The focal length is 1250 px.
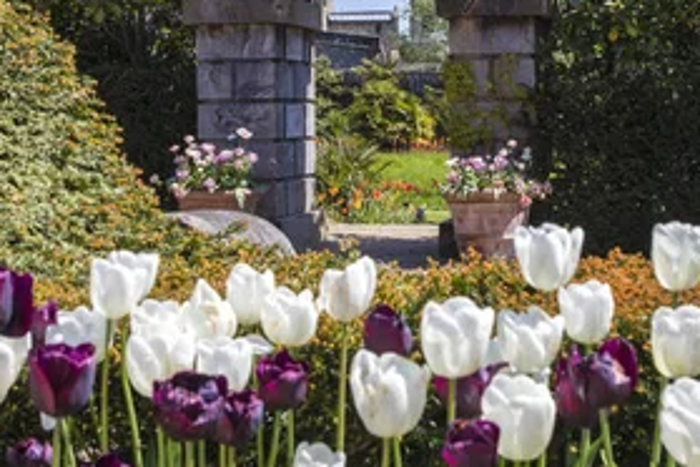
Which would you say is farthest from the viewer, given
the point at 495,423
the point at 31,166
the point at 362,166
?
the point at 362,166

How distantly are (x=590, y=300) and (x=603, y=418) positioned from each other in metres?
0.18

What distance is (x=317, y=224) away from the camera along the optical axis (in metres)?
11.0

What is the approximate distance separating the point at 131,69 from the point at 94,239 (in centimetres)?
716

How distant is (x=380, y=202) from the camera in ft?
43.6

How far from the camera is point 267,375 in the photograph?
1947 millimetres

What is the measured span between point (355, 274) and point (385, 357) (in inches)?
11.4

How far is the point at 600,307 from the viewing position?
1969mm

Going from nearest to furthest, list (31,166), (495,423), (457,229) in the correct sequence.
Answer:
1. (495,423)
2. (31,166)
3. (457,229)

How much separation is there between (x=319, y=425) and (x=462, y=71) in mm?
7029

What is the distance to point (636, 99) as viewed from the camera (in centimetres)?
952

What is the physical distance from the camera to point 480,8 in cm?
962

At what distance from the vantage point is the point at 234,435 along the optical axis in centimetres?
170

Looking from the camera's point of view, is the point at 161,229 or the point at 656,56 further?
the point at 656,56

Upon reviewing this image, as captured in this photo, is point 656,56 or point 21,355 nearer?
point 21,355

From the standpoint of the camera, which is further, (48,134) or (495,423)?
(48,134)

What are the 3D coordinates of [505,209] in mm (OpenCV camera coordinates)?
(1162, -179, 9321)

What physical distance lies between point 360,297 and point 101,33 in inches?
387

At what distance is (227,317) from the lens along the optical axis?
81.3 inches

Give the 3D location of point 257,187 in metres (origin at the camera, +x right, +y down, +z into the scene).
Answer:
(-0.73, -0.37, 9.96)

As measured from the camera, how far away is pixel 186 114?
36.4ft

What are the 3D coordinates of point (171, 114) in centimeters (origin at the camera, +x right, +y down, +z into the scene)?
(-157, -105, 1107)

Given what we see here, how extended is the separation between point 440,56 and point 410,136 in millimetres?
11066
